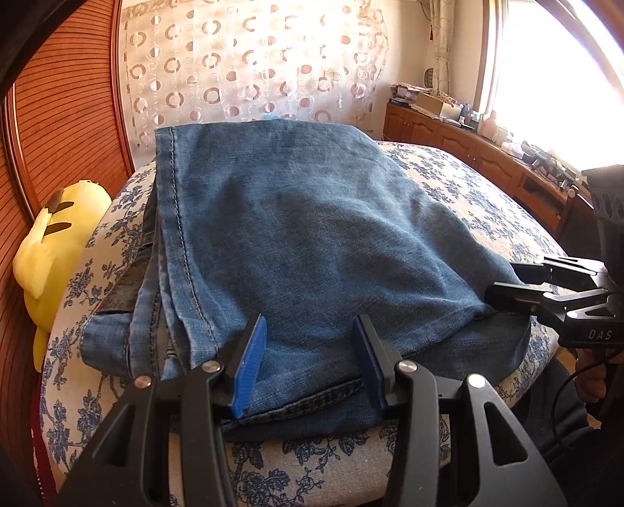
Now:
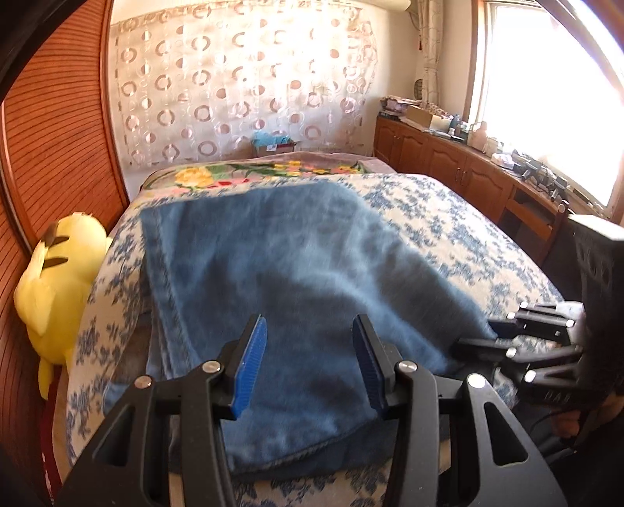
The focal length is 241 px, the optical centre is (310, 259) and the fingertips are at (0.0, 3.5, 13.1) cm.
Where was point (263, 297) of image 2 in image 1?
[283, 216]
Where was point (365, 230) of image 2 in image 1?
[387, 173]
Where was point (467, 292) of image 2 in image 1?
[490, 245]
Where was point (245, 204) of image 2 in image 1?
[266, 131]
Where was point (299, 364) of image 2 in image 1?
[323, 291]
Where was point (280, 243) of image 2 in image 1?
[302, 170]
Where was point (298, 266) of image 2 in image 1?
[322, 190]
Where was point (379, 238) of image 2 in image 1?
[401, 183]
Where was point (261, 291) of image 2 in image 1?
[281, 210]
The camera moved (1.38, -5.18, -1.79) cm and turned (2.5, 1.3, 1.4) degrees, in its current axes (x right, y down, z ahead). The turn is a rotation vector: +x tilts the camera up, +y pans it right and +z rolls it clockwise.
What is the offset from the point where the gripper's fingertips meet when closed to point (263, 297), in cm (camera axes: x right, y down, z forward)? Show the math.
In image 1: (283, 216)
Lens distortion: small
Without the rotation = (283, 216) rotated by (-2.5, -1.3, -1.4) degrees = (277, 227)
Disparity in y = 227 - 297 = -70 px
Pixels from centre = 227 - 259 = -32 px
Depth = (focal length · move down - pixels from centre · move ahead) / disparity = (241 · (-5.18) - (-32) · (-1.79)) / (-70) = (-1248.38 - 57.28) / (-70) = -1305.66 / (-70) = 18.7 cm
Right of the camera = (x - centre x) · depth / focal length = (263 - 310) · 18.7 / 241 = -3.6 cm
Down from the camera = (y - centre y) · depth / focal length = (297 - 259) · 18.7 / 241 = 2.9 cm
Offset = (right, down, depth) - fingertips = (-3.6, 2.9, 18.7) - (0.0, 3.5, 13.1) = (-3.6, -0.6, 5.6) cm
Is that point where the fingertips would close? no
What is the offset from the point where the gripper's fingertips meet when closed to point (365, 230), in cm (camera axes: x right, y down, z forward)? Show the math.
In image 1: (387, 173)
Lens distortion: too large to triangulate
Depth ≈ 26.2 cm
Right of the camera ≈ 6.1 cm
Down from the camera ≈ -3.3 cm
Offset = (right, down, depth) - fingertips = (6.1, -3.3, 26.2) - (0.0, 3.5, 13.1) = (6.1, -6.8, 13.1) cm
Is that point where the fingertips would close? no
